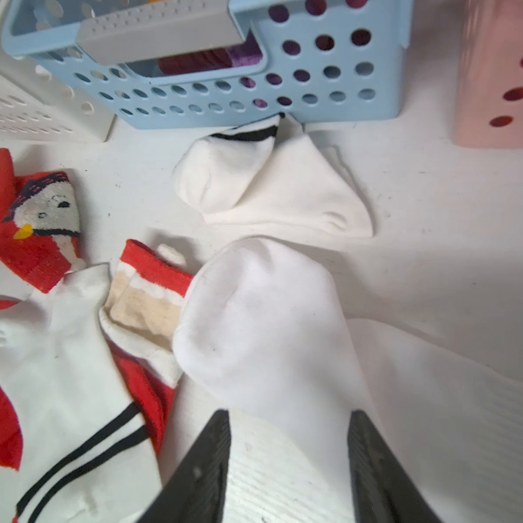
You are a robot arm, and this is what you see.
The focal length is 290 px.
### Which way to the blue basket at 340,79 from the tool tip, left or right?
Right

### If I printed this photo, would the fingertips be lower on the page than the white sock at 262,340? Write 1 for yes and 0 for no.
1

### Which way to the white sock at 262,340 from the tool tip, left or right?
Left

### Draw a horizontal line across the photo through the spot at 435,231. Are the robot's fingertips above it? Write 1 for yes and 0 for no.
0

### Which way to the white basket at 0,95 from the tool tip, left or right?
Left

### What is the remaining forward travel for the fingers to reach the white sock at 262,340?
2.0 in

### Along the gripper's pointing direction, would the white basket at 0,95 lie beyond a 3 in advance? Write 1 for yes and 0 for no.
1

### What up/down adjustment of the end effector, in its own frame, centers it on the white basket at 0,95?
3.6 in up

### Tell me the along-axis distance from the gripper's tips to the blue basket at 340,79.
3.7 in

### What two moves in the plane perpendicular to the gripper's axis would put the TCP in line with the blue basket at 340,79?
1.0 in right; 3.8 in up

